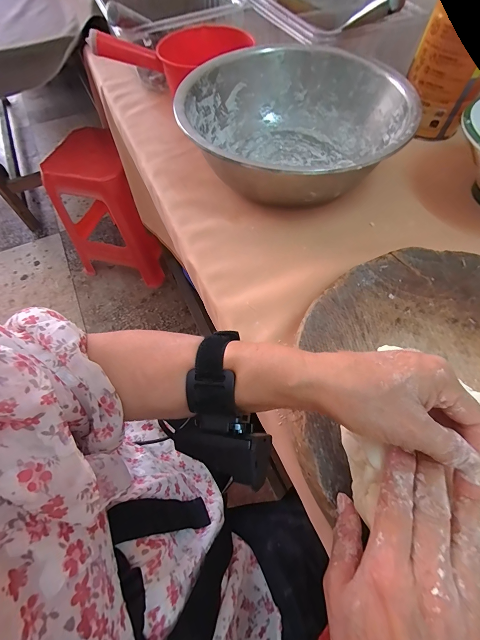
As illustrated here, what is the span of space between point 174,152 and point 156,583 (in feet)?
1.966

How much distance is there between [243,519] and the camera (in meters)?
0.436

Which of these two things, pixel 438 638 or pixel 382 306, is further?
pixel 382 306

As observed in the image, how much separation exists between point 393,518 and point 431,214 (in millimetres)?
451

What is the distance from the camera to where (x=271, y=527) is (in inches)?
16.61

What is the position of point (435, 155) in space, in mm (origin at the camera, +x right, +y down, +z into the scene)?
(341, -287, 501)

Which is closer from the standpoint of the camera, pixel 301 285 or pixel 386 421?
pixel 386 421

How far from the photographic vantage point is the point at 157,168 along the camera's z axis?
509mm

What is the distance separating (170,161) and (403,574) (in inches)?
23.34

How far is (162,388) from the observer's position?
21.2 centimetres

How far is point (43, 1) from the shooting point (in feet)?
3.399

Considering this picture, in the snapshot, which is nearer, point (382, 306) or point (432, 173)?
point (382, 306)

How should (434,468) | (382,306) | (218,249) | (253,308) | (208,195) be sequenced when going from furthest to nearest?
(208,195) → (218,249) → (253,308) → (382,306) → (434,468)

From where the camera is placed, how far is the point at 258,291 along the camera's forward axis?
37.7cm

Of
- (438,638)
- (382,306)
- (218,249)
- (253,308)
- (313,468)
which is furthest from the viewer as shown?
(218,249)

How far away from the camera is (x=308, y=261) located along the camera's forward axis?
40.0cm

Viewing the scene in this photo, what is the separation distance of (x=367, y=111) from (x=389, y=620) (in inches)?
24.91

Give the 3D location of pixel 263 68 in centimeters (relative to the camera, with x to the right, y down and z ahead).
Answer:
(4.2, -44.6, 51.2)

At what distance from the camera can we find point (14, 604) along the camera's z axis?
0.444ft

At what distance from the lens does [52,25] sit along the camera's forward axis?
101.0 cm

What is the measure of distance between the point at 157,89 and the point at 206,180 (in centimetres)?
32.3

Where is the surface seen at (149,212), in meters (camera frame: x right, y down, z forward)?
(-0.266, -0.313, 0.844)

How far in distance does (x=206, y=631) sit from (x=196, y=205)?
0.490 metres
